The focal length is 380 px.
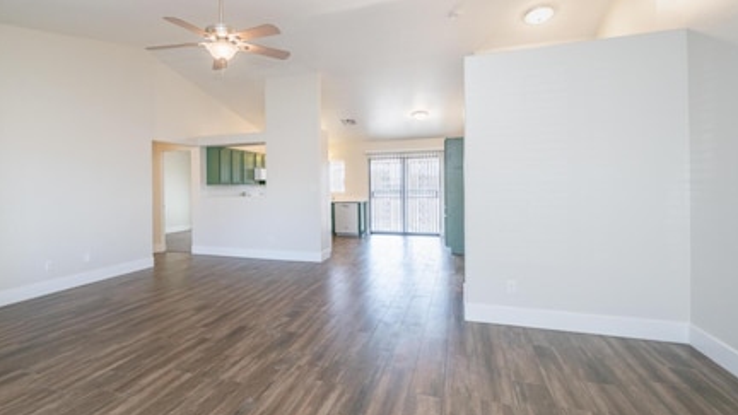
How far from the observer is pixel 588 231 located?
3.54 meters

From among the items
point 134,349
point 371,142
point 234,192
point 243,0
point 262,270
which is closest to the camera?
point 134,349

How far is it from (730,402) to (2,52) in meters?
6.88

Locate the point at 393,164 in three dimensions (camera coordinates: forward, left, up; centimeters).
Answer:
(991, -54, 116)

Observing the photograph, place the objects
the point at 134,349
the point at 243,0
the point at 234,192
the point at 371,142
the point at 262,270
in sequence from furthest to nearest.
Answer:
the point at 371,142 > the point at 234,192 > the point at 262,270 > the point at 243,0 > the point at 134,349

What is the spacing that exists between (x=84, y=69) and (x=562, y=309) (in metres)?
6.19

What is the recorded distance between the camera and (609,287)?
354 centimetres

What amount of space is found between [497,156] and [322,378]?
2443mm

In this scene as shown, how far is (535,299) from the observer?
369cm

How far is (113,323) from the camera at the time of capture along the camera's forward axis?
3.37m

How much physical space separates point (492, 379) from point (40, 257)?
502 cm

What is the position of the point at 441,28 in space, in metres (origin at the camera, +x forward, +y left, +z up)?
(4.74, -0.86, 2.27)

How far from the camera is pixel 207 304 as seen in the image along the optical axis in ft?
13.0

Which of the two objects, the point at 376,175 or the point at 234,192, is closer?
the point at 234,192

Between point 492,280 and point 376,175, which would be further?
point 376,175

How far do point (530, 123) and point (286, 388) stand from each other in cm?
296

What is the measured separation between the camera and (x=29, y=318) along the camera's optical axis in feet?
11.2

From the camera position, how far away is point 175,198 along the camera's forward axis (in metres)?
9.76

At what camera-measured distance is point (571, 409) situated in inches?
94.8

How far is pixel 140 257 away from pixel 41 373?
331 cm

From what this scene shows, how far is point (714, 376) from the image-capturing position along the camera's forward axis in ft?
9.51

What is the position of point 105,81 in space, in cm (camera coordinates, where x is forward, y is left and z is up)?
(474, 375, 179)

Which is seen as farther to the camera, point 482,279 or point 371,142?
point 371,142
